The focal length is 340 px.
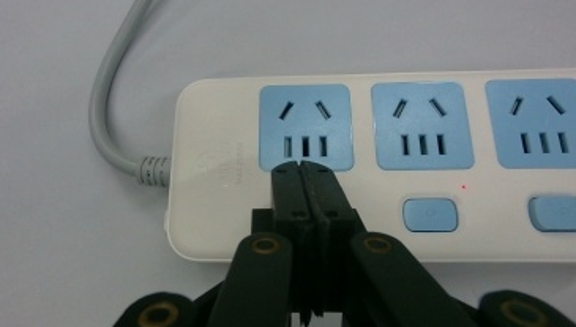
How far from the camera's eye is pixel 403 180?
4.77 inches

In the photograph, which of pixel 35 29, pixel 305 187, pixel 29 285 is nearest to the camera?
pixel 305 187

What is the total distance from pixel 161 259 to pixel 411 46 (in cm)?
15.2

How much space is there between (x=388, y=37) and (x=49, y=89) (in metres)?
0.172

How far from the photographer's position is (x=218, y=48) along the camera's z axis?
0.170 meters

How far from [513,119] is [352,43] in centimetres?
7.9

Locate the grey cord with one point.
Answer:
(104, 79)

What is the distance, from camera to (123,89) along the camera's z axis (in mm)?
165

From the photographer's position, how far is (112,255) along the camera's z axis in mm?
144

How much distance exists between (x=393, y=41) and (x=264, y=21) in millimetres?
65

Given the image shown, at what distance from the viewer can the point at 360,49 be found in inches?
6.64

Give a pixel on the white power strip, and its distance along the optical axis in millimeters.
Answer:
[385,166], 122 millimeters

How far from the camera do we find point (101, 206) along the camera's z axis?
149 mm

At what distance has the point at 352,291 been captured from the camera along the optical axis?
0.238ft

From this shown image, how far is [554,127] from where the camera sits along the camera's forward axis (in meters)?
0.126

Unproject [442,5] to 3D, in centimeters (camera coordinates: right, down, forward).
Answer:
(7.7, -7.9, 17.5)

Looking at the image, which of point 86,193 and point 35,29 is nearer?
point 86,193

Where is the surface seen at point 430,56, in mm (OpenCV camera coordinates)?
(68, -52, 167)

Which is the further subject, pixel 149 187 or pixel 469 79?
pixel 149 187
